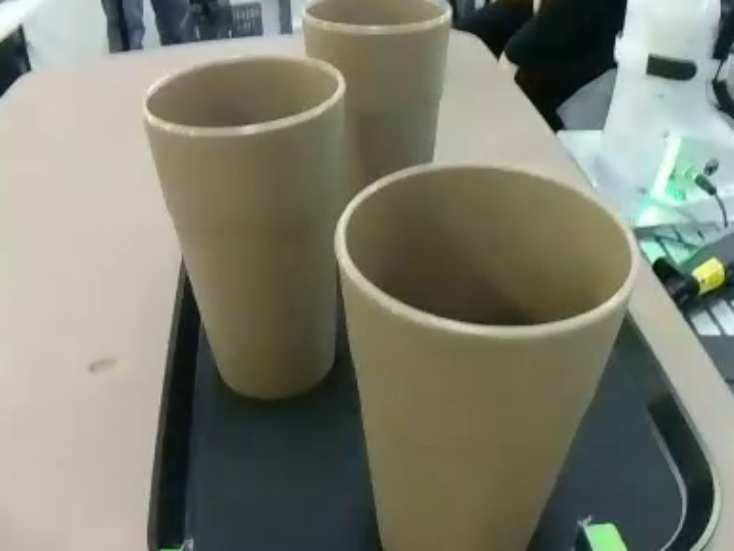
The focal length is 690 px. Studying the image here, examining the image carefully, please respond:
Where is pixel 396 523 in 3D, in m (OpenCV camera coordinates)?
(0.010, 0.088, 0.237)

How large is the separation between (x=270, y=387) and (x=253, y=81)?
147mm

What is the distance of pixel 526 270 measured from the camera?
9.21 inches

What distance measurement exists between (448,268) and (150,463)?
182 mm

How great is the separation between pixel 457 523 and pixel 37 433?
0.775ft

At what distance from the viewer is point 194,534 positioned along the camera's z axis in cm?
28.0

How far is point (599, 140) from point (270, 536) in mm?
689

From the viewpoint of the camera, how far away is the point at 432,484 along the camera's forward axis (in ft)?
0.669

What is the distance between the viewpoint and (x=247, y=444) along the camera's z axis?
0.321 m

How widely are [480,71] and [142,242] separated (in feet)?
1.396

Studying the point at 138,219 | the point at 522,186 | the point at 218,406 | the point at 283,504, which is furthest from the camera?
the point at 138,219

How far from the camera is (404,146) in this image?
38.8 cm

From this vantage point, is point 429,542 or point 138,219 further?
point 138,219

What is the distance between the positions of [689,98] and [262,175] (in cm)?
60.4

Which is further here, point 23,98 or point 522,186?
point 23,98

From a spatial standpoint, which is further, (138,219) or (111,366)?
(138,219)

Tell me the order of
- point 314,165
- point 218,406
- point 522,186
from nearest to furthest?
1. point 522,186
2. point 314,165
3. point 218,406

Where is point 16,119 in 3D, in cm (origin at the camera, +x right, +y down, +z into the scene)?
(-37.6, -17.2, 66.9)

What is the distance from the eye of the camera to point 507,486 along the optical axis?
0.659 ft

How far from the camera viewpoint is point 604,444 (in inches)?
12.59

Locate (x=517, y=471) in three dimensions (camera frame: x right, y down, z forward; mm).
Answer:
(44, 57, 195)

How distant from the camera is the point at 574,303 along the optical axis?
0.221 meters

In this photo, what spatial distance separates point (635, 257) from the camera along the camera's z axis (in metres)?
0.181
